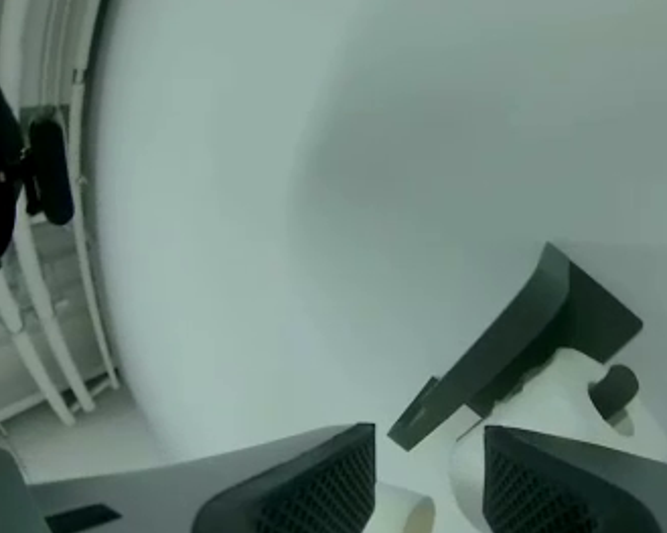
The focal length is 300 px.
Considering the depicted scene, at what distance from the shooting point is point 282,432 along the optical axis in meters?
0.53

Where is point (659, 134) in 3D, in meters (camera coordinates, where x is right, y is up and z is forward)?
(0.196, 0.090, 0.112)

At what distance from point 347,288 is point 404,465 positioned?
0.780 ft

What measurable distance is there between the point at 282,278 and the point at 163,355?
74.2cm

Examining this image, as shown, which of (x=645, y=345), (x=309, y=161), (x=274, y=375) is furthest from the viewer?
(x=274, y=375)

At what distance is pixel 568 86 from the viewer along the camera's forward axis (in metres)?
0.15

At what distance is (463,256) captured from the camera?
0.751ft

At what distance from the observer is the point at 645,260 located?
0.438 ft

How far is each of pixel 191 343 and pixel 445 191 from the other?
0.66m

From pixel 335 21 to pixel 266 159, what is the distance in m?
0.17

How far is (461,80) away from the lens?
7.73 inches

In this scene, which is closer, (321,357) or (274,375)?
(321,357)

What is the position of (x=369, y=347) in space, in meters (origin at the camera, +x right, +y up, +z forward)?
(0.037, -0.087, 0.324)

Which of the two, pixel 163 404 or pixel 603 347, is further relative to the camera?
pixel 163 404

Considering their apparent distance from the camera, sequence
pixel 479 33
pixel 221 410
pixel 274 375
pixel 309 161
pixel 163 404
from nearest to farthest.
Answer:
pixel 479 33 → pixel 309 161 → pixel 274 375 → pixel 221 410 → pixel 163 404

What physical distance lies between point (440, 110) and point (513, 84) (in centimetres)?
6.0

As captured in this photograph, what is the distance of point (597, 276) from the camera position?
160 millimetres

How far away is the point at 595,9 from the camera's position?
118mm

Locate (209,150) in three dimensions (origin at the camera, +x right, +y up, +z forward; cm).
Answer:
(-18.8, 16.6, 45.3)

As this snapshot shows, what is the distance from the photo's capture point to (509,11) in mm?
158

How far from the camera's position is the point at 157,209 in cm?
65.5

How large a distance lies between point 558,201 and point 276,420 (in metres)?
0.54

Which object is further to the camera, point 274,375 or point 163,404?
point 163,404
